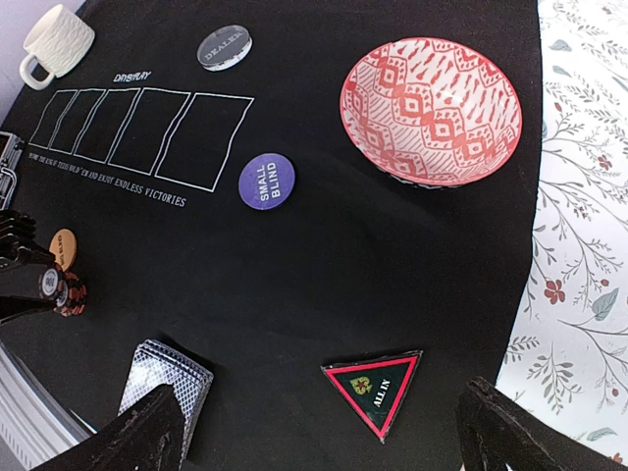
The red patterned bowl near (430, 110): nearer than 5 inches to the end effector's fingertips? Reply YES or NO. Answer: NO
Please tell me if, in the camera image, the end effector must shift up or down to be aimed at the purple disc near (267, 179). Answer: up
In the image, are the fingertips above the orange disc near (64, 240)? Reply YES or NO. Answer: NO
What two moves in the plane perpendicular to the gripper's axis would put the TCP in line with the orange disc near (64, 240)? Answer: left by 10.7 inches, down by 1.7 inches
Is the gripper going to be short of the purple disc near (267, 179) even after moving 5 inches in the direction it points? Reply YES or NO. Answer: YES
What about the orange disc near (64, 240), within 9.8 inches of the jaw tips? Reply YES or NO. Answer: NO
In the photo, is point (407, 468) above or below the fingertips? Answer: below
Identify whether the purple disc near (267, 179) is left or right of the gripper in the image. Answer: left
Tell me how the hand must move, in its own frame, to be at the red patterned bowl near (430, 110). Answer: right by 3.4 inches, up by 2.9 inches, forward by 7.5 inches
